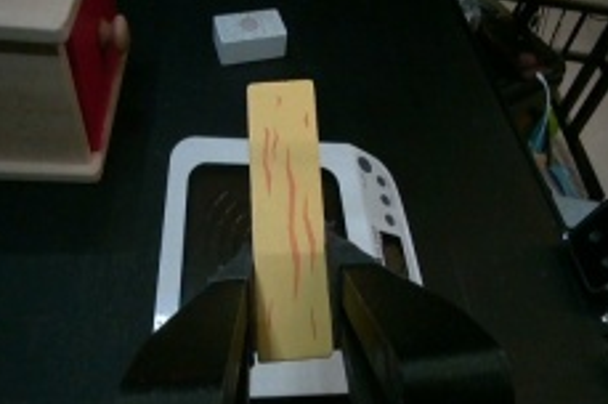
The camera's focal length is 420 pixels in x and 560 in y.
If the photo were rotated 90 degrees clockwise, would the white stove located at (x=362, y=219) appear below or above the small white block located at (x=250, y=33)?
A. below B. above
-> A
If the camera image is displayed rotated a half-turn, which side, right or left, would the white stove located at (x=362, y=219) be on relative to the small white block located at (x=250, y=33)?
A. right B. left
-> B
